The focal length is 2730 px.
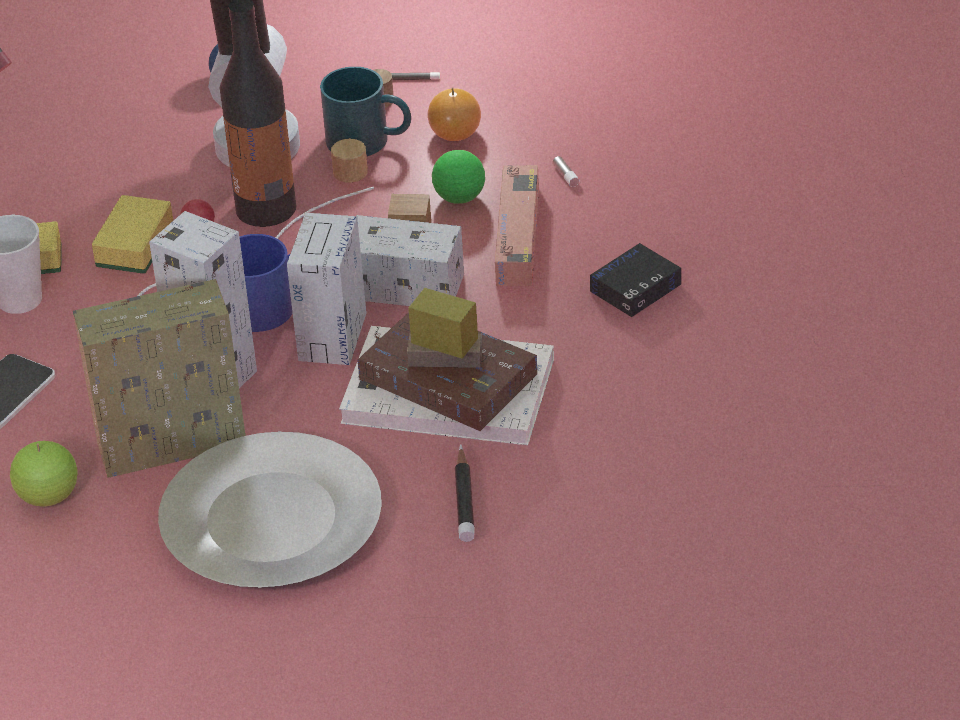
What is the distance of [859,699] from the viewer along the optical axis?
9.026ft

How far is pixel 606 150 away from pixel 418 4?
16.87 inches

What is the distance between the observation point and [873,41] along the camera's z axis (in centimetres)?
362.7

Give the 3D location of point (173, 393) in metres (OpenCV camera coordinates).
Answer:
(-0.337, 0.037, 3.001)

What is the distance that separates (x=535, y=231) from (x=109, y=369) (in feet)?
2.06

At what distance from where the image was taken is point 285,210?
338.2cm

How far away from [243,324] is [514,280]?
350 mm

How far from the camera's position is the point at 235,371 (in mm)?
3008

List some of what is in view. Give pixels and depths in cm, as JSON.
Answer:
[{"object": "sponge", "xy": [131, 233], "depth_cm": 332.7}, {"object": "marker", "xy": [464, 498], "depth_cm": 297.4}]

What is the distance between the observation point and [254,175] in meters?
3.33

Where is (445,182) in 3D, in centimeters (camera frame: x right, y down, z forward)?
(-4.2, -21.8, 336.0)

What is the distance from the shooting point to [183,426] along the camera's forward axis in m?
3.04

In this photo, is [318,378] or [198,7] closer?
[318,378]

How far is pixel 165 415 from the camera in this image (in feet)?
9.90

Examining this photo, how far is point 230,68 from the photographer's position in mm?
3262

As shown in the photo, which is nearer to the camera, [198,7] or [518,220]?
[518,220]

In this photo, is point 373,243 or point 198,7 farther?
point 198,7

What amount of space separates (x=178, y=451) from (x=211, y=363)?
12.6cm
